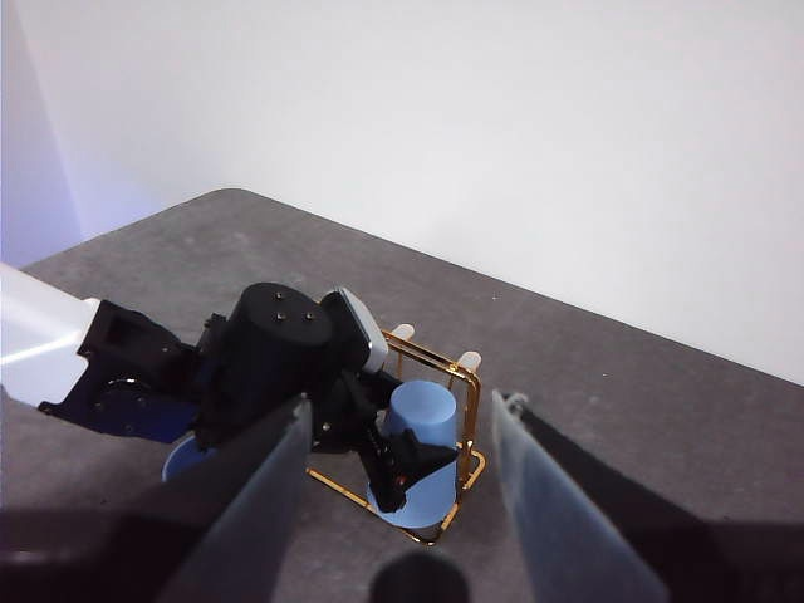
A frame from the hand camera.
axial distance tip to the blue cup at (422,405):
21.7 centimetres
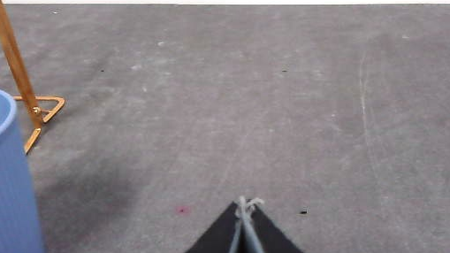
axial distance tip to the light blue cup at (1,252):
7.5 centimetres
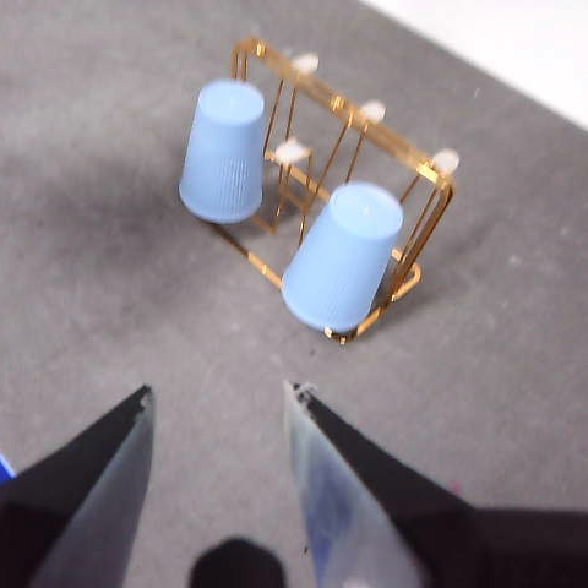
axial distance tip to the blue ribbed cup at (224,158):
37.8 centimetres
